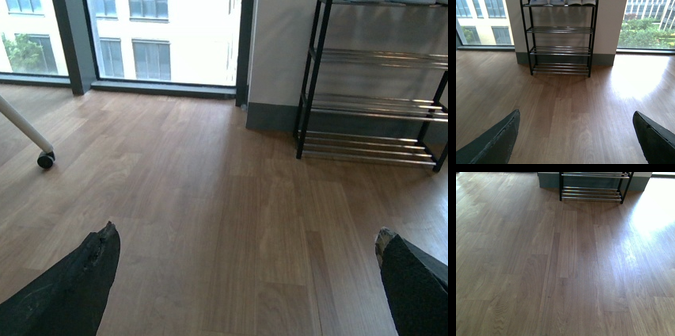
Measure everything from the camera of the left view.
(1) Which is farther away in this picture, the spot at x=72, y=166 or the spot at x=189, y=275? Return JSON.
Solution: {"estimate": "spot at x=72, y=166"}
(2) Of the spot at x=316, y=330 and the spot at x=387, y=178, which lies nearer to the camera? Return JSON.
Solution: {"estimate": "spot at x=316, y=330"}
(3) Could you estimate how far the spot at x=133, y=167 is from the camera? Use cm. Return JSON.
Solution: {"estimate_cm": 107.0}
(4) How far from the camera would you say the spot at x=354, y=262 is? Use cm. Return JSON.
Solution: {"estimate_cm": 74.8}
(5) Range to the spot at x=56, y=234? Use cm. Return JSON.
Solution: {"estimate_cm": 80.4}
